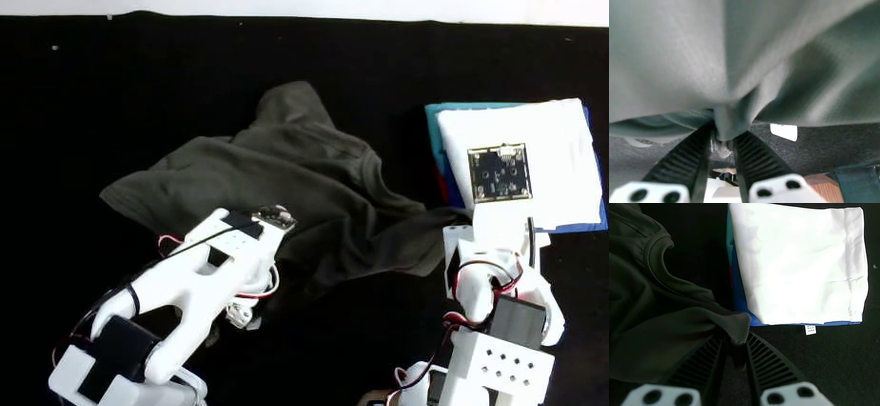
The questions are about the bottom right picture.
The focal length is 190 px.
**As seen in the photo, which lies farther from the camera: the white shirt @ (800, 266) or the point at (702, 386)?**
Comparing how far the white shirt @ (800, 266) and the point at (702, 386) are from the camera, the farther is the white shirt @ (800, 266).

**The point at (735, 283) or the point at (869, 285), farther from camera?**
Comparing the point at (735, 283) with the point at (869, 285), the object at greater depth is the point at (869, 285).

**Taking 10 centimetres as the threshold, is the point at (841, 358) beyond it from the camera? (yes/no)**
Yes

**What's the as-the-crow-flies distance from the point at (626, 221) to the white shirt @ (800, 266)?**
A string stretched from the point at (626, 221) to the white shirt @ (800, 266) would measure 20.2 centimetres.

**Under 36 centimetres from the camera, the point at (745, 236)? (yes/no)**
Yes

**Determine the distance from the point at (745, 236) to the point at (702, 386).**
The distance from the point at (745, 236) to the point at (702, 386) is 16.2 centimetres.

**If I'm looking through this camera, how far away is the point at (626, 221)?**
In this image, the depth of the point at (626, 221) is roughly 21.8 centimetres.

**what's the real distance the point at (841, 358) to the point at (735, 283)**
The segment joining the point at (841, 358) and the point at (735, 283) has a length of 18.7 centimetres.

